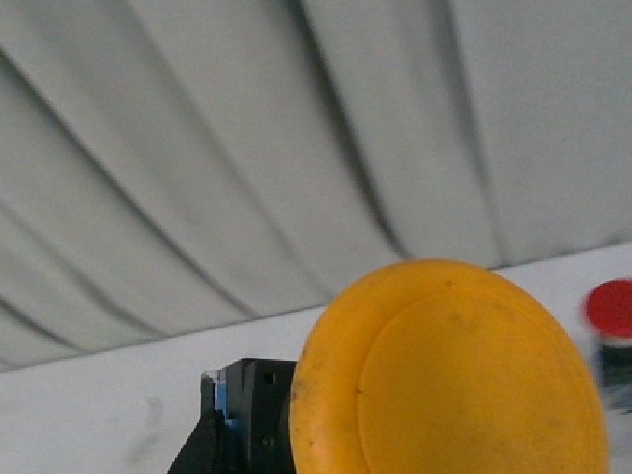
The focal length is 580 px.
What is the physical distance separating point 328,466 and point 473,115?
309 mm

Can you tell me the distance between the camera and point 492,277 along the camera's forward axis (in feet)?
0.242

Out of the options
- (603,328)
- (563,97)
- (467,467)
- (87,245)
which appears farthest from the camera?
(87,245)

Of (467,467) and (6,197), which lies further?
(6,197)

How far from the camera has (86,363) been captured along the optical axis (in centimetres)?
65.8

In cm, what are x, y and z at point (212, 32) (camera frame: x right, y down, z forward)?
(-5.5, -10.7, 31.0)

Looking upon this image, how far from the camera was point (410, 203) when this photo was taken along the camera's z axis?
400mm

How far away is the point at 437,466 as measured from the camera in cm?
6.2

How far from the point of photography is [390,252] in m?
0.441

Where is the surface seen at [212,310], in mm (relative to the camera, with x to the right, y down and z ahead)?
(-98, 70, 533)

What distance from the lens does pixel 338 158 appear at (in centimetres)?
37.2

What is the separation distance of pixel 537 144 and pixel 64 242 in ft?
1.185

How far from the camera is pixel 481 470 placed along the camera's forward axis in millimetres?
63

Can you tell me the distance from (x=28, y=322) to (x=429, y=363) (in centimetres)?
62.2

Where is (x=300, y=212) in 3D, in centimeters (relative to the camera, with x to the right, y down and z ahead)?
(-1.1, -1.7, 41.3)

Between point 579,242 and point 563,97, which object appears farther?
point 579,242

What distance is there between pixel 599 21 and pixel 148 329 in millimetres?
458

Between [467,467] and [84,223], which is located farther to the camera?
[84,223]

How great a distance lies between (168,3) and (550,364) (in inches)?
11.18

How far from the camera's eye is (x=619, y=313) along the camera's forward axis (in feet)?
1.006

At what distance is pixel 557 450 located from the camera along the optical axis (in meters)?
0.065

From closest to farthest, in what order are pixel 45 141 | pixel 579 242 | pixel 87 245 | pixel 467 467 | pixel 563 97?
pixel 467 467
pixel 563 97
pixel 45 141
pixel 579 242
pixel 87 245

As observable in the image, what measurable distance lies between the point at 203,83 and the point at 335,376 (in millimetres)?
300
